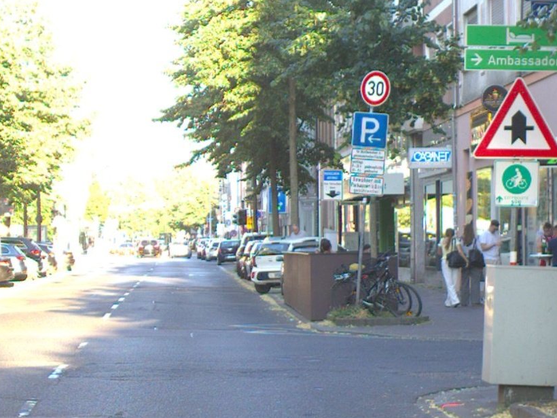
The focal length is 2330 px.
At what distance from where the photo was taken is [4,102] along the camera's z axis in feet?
220

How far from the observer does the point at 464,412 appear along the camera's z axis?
2098cm

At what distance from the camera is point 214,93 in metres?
70.0

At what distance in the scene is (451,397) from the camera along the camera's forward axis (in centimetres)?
2338

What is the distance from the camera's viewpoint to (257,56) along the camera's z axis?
219ft

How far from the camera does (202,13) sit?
71195mm

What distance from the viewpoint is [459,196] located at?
199 ft

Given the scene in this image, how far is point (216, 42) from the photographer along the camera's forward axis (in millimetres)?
69115

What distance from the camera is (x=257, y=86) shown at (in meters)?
67.1
